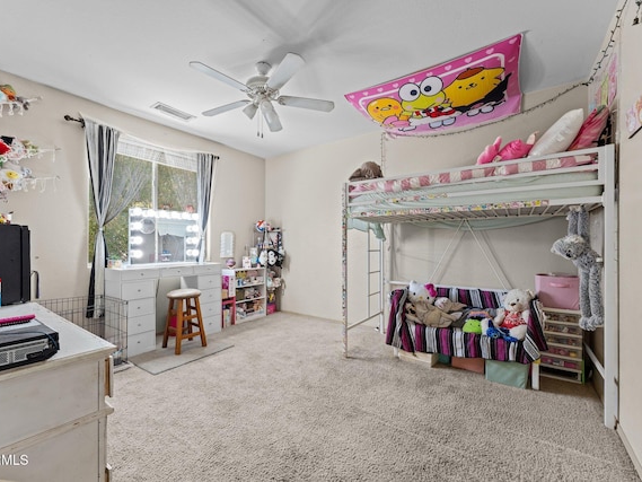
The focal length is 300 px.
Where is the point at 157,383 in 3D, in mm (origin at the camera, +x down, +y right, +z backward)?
(1202, -1390, -2478)

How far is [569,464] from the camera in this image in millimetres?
1680

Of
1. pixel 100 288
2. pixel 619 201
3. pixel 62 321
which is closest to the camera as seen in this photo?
pixel 62 321

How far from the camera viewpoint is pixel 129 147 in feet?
11.8

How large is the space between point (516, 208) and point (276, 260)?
134 inches

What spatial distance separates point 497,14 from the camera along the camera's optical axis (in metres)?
2.04

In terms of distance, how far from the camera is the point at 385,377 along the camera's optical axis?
8.80 feet

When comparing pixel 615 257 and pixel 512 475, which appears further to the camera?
pixel 615 257

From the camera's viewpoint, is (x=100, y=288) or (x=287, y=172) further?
(x=287, y=172)

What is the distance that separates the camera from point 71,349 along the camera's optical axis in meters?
1.04

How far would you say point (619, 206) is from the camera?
77.3 inches

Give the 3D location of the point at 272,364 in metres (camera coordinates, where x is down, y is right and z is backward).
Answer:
(1.20, -0.48, -2.92)

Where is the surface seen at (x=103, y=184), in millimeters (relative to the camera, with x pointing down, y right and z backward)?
(-628, -2429, -3230)

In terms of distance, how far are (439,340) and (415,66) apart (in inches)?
95.0

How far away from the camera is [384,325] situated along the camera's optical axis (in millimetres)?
3975

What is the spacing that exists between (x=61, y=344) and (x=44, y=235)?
2545 millimetres

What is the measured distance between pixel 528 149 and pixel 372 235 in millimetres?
2120

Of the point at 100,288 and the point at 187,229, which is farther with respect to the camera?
the point at 187,229

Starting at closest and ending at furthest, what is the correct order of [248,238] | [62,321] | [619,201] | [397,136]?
1. [62,321]
2. [619,201]
3. [397,136]
4. [248,238]

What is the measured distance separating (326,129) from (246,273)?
248 cm

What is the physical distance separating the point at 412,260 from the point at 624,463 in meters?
2.40

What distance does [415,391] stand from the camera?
8.02ft

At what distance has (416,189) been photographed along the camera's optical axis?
8.69 ft
